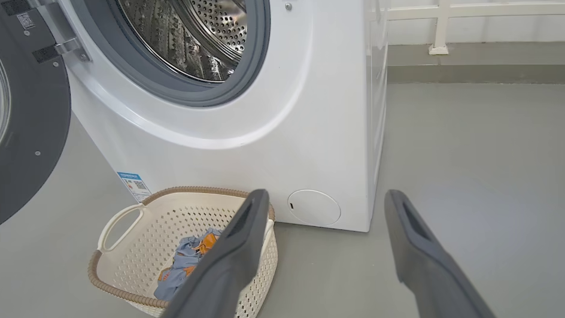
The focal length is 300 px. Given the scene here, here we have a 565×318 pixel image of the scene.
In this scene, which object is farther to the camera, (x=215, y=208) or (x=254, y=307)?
(x=215, y=208)

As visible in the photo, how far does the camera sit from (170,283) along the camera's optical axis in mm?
509

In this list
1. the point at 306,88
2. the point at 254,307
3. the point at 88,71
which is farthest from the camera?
the point at 88,71

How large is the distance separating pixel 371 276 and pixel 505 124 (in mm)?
611

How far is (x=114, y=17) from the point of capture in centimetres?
49.3

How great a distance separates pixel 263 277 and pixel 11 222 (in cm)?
79.1

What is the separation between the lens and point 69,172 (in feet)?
3.283

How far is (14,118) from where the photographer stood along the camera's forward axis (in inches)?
17.73

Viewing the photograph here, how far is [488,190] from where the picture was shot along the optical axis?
0.593 meters

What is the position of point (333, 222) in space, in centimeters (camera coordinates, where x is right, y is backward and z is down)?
(9.7, -55.7, 12.0)

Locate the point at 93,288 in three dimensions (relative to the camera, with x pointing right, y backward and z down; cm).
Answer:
(-37.0, -62.1, 25.5)

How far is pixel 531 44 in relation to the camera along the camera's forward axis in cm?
97.6

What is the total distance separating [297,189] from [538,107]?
799mm

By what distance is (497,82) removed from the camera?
93.2cm

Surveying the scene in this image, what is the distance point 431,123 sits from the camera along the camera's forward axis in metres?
0.824

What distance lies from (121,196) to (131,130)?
0.340 meters

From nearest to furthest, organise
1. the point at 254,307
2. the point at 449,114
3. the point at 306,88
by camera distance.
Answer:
1. the point at 306,88
2. the point at 254,307
3. the point at 449,114

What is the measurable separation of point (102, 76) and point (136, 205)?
0.233 meters

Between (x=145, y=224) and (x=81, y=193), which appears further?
(x=81, y=193)

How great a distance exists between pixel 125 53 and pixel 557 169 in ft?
2.950

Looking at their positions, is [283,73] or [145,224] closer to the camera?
[283,73]

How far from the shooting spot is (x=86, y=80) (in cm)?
53.9

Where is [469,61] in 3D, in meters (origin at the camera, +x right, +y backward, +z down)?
(0.651, -0.951, -0.338)
